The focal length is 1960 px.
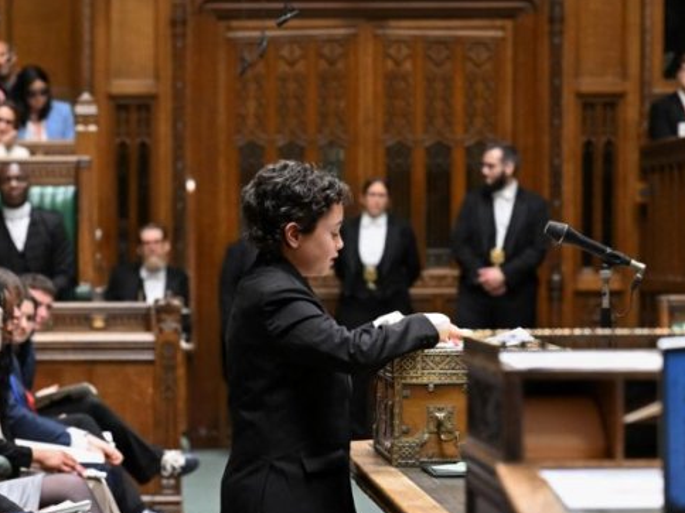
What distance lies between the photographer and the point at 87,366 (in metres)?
9.20

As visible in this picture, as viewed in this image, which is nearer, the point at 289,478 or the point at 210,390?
the point at 289,478

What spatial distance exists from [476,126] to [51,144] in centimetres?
301

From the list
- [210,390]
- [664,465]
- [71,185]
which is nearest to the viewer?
[664,465]

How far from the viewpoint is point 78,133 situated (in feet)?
35.2

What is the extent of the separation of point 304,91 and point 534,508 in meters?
10.1

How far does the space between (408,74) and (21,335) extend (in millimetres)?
5744

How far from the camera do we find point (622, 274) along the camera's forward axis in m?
12.1

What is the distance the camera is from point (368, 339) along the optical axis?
14.2 ft

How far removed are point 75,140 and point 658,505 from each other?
27.5 ft

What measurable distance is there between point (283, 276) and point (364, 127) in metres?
8.24

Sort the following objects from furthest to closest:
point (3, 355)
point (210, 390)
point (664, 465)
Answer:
point (210, 390) > point (3, 355) > point (664, 465)

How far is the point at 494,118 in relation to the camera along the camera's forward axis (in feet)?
41.5

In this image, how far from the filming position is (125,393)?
922cm

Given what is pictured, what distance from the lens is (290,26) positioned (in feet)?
41.1

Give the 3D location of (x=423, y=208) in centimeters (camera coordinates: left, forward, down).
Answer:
(-52, 1267, -31)

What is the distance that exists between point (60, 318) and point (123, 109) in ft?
10.7

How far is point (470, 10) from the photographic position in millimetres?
12532

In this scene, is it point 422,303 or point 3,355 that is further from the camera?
point 422,303

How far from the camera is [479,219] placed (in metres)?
11.3

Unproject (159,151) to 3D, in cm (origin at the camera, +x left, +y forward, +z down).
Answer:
(116, 1239, -67)

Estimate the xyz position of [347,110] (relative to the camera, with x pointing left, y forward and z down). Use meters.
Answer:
(-0.03, 12.62, -0.94)
